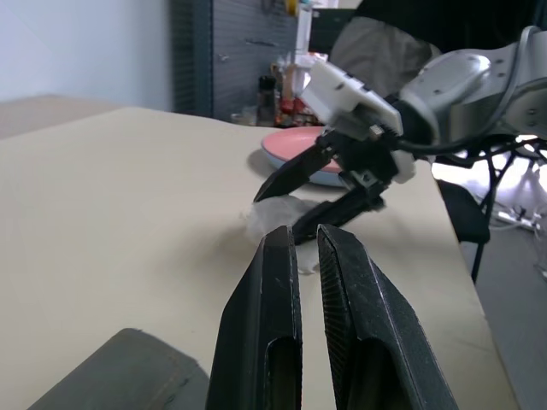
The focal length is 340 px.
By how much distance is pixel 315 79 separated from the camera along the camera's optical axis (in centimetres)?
20.8

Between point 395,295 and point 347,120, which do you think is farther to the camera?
point 347,120

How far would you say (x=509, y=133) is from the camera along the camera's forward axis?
0.793ft

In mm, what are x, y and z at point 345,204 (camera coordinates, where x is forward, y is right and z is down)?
(243, 52, -2)

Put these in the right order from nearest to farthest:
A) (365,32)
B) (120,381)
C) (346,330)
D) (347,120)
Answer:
1. (346,330)
2. (120,381)
3. (347,120)
4. (365,32)

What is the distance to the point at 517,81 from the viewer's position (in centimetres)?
21.8

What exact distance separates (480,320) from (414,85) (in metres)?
0.178

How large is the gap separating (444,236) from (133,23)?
3.084 ft

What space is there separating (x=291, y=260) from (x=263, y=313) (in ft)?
0.059

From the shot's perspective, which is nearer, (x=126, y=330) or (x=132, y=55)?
(x=126, y=330)

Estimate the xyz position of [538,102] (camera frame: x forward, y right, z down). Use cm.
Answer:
(21.6, 17.3, -6.8)

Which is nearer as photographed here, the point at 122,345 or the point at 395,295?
the point at 395,295

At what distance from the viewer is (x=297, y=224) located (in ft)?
0.804

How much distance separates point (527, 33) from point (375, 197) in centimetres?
15.3

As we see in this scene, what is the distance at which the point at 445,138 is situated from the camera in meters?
0.240

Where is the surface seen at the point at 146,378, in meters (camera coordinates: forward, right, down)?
(0.142, -0.054, 0.074)

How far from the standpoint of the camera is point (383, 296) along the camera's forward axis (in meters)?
0.067

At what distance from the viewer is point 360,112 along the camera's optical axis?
212 millimetres

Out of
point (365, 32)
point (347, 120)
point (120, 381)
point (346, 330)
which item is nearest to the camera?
point (346, 330)

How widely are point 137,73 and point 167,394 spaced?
98.9 centimetres

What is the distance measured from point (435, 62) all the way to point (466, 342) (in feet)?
0.674

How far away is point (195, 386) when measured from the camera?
0.148 metres

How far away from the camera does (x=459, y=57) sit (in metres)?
0.243
